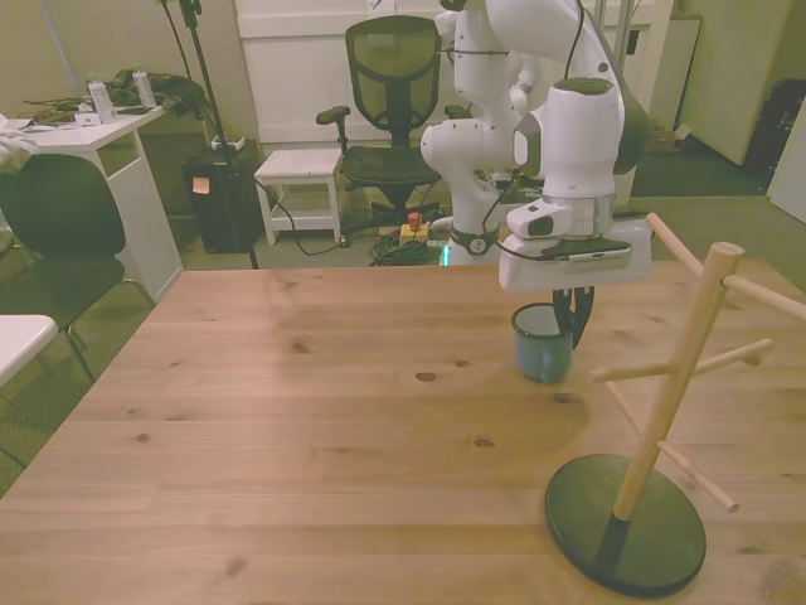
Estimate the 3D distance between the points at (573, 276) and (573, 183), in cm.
12.6
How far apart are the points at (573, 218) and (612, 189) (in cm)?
5.8
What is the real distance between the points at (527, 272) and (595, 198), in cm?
12.2
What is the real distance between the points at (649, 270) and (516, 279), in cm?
17.8
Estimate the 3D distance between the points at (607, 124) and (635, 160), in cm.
13.0
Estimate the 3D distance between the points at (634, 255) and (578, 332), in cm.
12.5
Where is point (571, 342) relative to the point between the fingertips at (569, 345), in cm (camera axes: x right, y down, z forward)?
-0.3, -0.7, -1.5
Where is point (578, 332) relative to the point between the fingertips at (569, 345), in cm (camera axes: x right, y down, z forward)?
0.6, -2.1, -2.0
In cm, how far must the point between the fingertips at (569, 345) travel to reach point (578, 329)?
3.3
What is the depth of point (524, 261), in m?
0.641
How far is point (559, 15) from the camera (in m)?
0.698
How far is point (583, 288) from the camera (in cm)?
66.8
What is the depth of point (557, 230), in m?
0.610
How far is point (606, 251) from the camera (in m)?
0.646
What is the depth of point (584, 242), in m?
0.622
